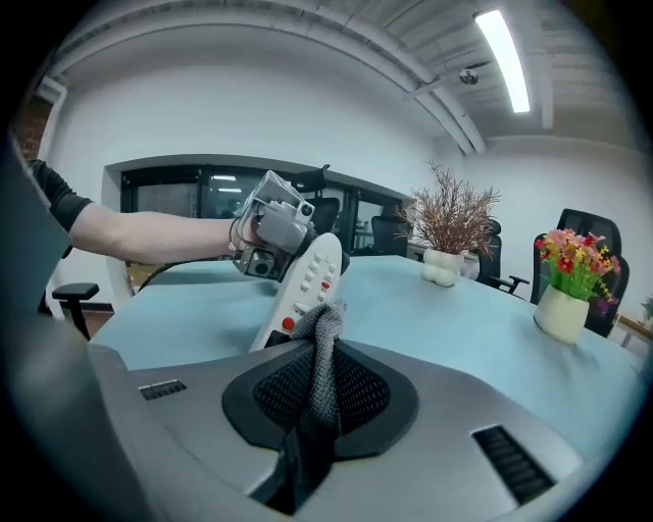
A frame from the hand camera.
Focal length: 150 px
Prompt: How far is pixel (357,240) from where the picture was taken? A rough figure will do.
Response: 2453 millimeters

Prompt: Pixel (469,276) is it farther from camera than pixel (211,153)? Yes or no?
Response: yes

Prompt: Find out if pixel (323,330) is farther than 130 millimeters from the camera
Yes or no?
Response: no

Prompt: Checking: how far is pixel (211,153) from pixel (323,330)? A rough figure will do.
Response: 1805 millimeters

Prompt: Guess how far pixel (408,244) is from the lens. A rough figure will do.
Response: 2179 millimeters

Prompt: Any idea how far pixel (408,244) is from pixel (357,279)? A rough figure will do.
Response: 2197 millimeters

